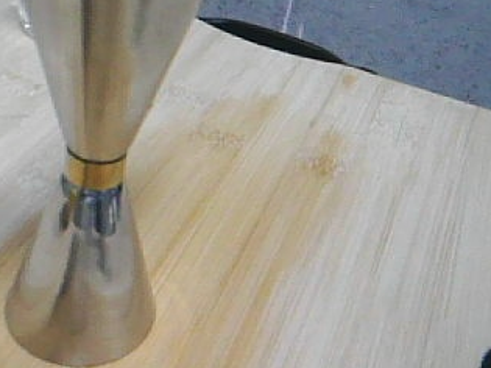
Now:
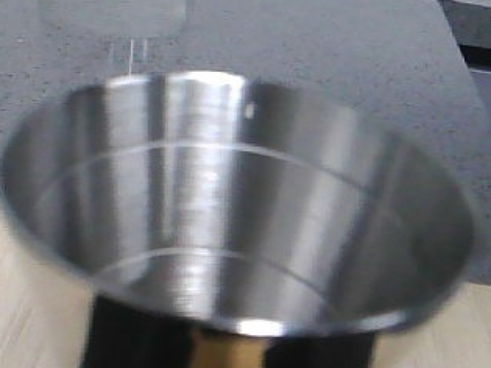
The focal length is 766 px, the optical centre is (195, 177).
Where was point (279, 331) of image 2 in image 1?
moved
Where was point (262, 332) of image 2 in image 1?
moved
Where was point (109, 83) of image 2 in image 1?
moved
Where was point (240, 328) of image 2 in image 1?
moved
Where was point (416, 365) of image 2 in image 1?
[441, 158]
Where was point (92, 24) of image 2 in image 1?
out of view
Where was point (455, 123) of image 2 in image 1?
out of view
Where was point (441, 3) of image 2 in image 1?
out of view
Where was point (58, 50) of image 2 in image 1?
out of view
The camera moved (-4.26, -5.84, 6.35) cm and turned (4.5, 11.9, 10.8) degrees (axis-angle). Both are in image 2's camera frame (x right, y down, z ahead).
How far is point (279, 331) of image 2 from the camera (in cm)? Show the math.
In image 1: it moved, so can't triangulate
Depth ≈ 6.2 cm
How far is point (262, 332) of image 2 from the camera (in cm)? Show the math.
In image 1: it moved, so can't triangulate
Depth ≈ 6.1 cm
